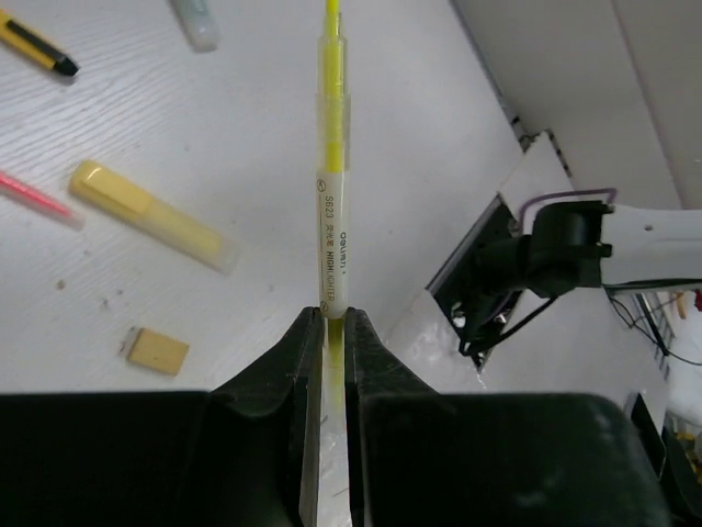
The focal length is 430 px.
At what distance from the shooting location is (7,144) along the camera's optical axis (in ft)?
0.83

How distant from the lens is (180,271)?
0.31 metres

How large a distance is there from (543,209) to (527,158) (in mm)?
228

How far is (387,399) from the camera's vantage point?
35 mm

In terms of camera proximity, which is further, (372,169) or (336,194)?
(372,169)

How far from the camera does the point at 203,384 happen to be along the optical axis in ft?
1.00

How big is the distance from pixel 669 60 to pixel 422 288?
1.499 ft

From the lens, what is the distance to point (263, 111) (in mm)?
367

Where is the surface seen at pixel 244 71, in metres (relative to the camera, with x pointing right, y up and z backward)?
(-0.093, 0.167, -0.360)

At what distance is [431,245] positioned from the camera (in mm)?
479

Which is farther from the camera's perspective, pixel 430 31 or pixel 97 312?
pixel 430 31

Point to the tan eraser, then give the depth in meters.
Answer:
(157, 350), 0.282 meters

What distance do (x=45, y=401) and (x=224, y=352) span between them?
0.974ft

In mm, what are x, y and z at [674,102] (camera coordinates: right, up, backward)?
(438, 228, -581)

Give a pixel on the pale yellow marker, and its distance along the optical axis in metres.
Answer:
(155, 217), 0.293 metres

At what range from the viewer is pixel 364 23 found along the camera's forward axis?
0.46 meters

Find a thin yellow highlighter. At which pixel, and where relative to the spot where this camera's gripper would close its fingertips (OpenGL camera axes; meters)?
(332,198), offset (0.000, 0.037, 0.024)

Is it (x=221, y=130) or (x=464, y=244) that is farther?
(x=464, y=244)

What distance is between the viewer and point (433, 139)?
50.7 cm

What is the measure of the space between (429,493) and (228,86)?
0.38 metres
